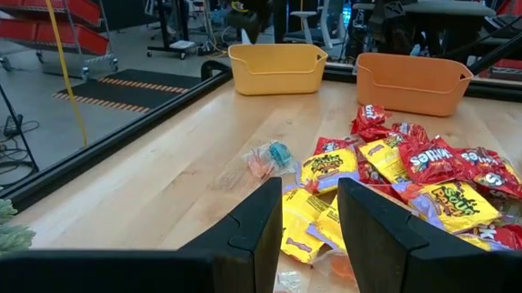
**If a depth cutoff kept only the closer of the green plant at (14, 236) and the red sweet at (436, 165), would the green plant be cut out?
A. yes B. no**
B.

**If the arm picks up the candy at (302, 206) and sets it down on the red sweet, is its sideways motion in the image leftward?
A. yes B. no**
B.

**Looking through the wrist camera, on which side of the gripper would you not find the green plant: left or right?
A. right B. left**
A.

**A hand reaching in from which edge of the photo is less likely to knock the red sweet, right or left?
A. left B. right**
A.

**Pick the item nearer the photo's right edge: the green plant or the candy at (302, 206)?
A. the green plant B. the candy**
B.

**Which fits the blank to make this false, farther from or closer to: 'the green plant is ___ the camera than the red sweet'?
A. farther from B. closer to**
A.

